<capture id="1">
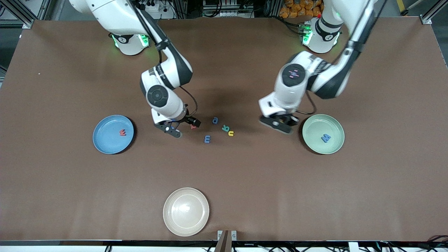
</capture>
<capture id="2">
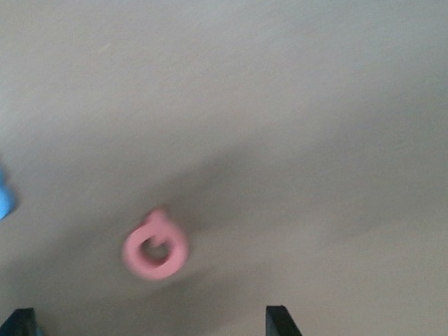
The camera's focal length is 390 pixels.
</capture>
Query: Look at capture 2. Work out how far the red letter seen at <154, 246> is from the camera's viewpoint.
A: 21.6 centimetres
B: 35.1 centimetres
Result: A
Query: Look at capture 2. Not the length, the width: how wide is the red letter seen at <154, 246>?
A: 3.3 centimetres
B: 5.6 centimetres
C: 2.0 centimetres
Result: A
